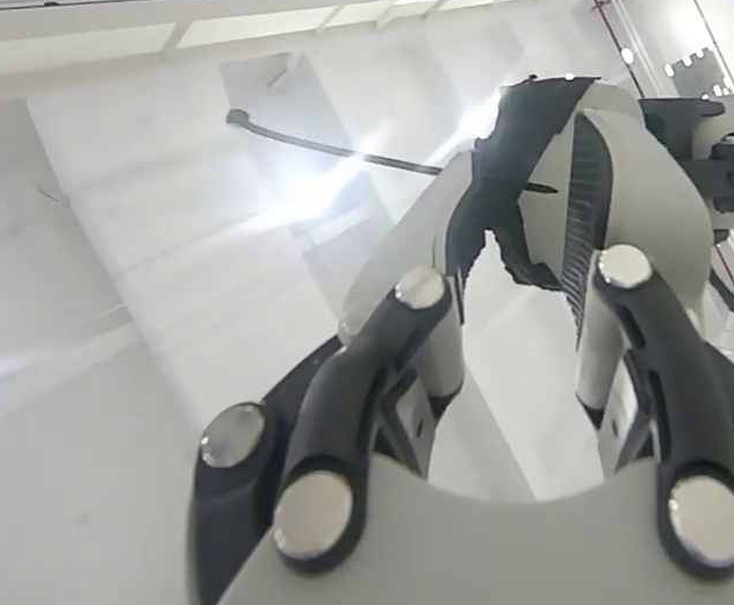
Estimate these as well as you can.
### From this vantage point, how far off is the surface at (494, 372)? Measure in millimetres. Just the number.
5416

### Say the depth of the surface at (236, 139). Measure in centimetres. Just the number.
494.3

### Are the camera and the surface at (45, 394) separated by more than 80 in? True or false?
True

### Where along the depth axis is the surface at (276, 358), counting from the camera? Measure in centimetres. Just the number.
529.9

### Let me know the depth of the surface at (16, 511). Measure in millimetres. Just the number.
4494

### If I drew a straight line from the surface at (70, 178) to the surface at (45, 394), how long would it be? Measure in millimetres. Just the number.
1524

